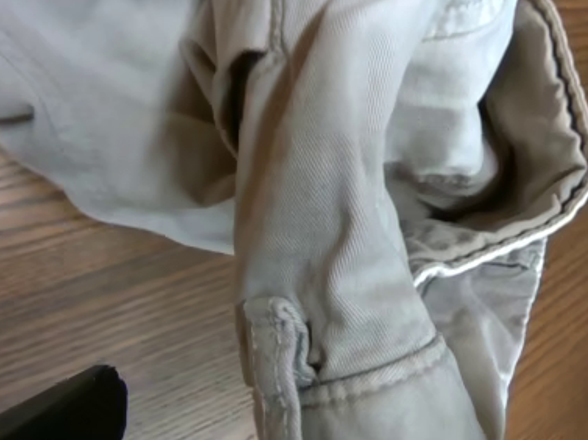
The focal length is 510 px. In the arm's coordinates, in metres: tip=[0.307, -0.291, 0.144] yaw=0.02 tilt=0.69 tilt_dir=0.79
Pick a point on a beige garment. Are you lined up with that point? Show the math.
Beige garment: at (354, 130)
Going straight down, the gripper lands at: (362, 396)
Offset right in the image ≈ -0.002 m
Offset up in the image ≈ 0.050 m
Image right, in the arm's axes = (cos(yaw), sin(yaw)) = (cos(0.02), sin(0.02)) = (1.000, 0.020)
Image up, in the arm's axes = (-sin(yaw), cos(yaw)) = (-0.020, 1.000)
Move = offset right × image right + offset up × image up = -0.002 × (1.000, 0.020) + 0.050 × (-0.020, 1.000) = (-0.003, 0.050) m
Goal = tip + move = (0.307, -0.291) + (-0.003, 0.050) = (0.304, -0.241) m
Length of the move = √((-0.003)² + 0.050²) = 0.050 m
Lined up (within 0.02 m)? 0.050 ≥ 0.02, so no
